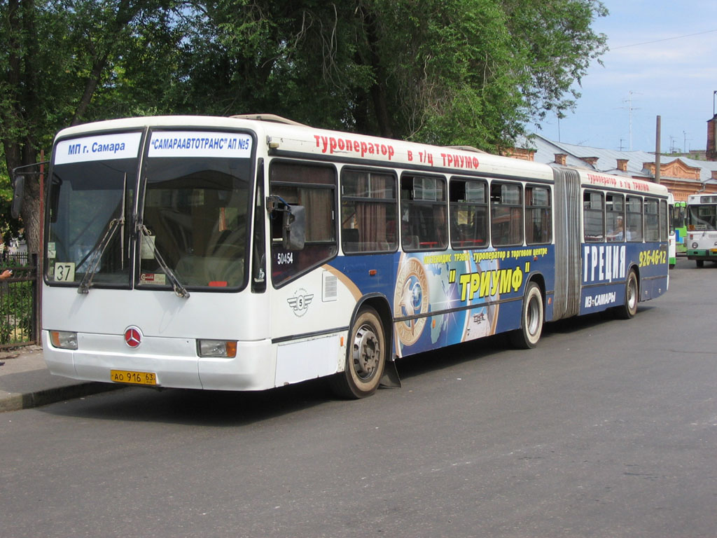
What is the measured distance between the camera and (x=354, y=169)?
9.38 m

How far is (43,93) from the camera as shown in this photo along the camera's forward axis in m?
19.8

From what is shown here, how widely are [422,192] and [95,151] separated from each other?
408 centimetres

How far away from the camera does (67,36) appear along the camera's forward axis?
19.1 m

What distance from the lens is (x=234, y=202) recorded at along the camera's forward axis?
308 inches

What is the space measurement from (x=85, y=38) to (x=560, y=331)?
488 inches

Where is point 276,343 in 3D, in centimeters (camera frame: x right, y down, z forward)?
(-76, 69, 797)

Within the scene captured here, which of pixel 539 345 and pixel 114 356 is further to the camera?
pixel 539 345

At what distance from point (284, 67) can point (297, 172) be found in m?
11.4

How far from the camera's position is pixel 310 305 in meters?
8.51

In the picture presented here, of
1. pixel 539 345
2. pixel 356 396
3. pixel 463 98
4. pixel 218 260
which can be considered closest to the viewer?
pixel 218 260

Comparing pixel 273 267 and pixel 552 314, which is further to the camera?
pixel 552 314

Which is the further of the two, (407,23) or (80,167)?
(407,23)

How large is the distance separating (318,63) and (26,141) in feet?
23.0

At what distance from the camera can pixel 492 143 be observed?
22.2 m

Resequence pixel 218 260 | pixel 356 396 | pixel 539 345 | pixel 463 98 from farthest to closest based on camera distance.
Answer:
pixel 463 98
pixel 539 345
pixel 356 396
pixel 218 260

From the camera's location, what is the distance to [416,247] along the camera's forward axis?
34.6 ft

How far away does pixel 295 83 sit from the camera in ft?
63.9

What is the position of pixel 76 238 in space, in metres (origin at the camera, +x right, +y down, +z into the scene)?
(-2.78, -0.30, 8.48)

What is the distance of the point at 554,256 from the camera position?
1456 centimetres

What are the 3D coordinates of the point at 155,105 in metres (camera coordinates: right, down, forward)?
(-4.72, -3.81, 20.05)

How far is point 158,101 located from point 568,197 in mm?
10048

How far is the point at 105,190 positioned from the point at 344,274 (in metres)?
2.56
